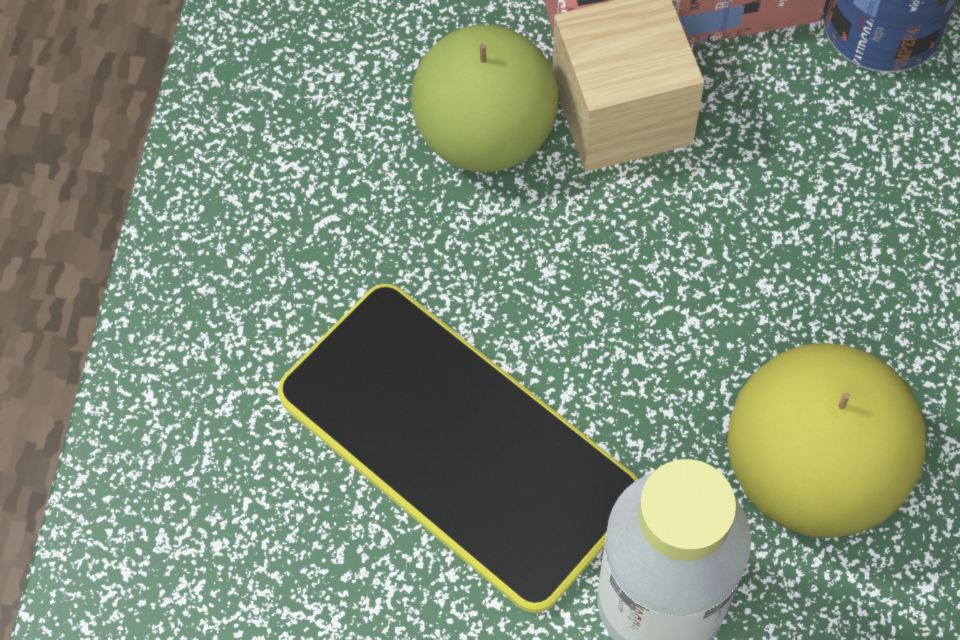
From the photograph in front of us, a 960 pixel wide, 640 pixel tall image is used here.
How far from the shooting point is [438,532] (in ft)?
2.08

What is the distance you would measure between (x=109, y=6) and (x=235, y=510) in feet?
3.69

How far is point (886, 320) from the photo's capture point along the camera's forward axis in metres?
0.67

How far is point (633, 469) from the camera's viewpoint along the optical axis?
2.130 ft

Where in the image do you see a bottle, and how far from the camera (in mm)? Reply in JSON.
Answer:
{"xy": [673, 555], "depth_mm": 527}

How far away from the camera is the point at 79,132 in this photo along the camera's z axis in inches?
62.99

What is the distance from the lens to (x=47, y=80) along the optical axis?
162.6 cm

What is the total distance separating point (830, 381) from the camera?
0.59 m

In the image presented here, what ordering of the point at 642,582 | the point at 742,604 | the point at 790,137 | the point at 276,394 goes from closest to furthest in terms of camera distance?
the point at 642,582
the point at 742,604
the point at 276,394
the point at 790,137

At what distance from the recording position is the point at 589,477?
0.64 metres

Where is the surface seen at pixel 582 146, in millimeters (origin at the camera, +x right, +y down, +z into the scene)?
(43, -73, 697)

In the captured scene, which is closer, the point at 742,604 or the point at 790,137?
the point at 742,604

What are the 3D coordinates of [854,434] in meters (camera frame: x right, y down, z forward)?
(0.132, 0.040, 0.583)

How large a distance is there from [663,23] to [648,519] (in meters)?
0.24

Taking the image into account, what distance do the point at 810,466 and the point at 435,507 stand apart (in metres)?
0.14

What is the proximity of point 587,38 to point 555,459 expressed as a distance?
0.17 meters

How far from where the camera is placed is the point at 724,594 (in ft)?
1.80

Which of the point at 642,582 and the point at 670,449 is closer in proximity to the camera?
the point at 642,582
